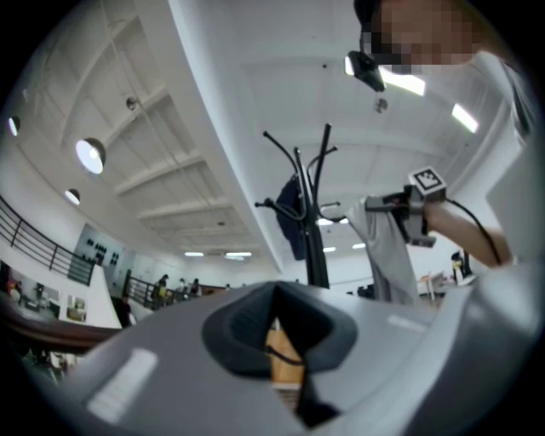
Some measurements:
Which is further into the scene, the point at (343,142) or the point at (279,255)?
the point at (279,255)
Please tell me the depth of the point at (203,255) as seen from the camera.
611 cm
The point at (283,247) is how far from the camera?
586 cm
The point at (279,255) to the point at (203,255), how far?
422 cm
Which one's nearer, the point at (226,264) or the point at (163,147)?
the point at (163,147)
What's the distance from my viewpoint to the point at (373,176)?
297 cm
